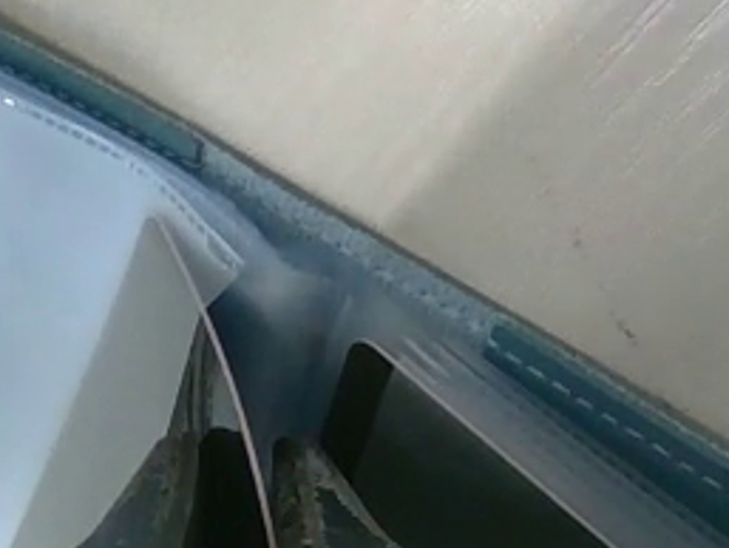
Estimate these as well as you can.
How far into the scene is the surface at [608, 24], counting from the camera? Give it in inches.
roughly 4.8 inches
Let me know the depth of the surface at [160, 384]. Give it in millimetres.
roughly 162 millimetres
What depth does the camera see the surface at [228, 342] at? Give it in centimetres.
roughly 15.1 centimetres
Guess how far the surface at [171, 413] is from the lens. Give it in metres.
roughly 0.159 metres
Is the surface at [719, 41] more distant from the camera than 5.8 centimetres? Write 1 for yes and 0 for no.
1
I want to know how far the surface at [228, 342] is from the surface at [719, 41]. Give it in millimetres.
roughly 67 millimetres
